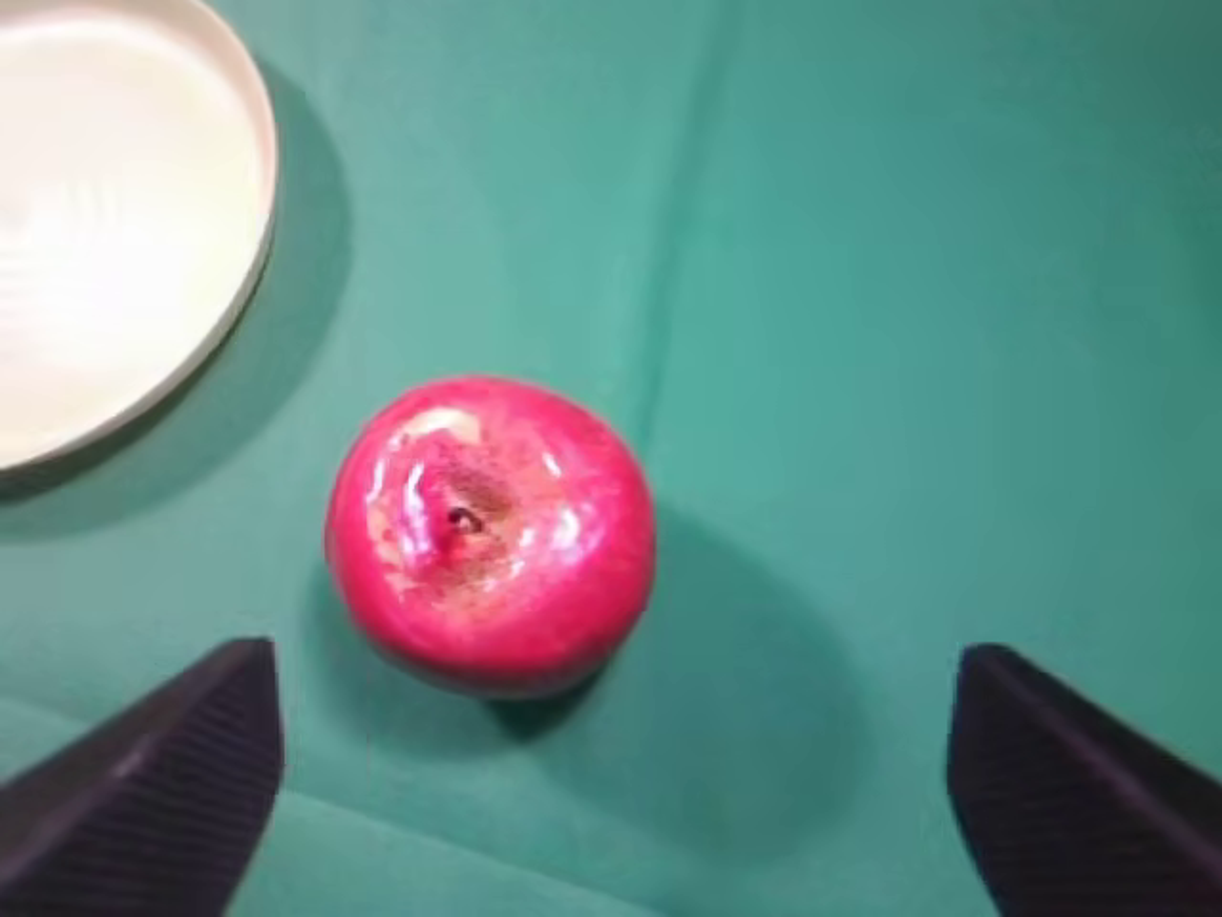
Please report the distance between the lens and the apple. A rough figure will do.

205mm.

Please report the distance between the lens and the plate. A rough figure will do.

311mm.

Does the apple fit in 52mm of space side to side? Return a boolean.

False

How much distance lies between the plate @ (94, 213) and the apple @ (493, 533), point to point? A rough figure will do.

202mm.

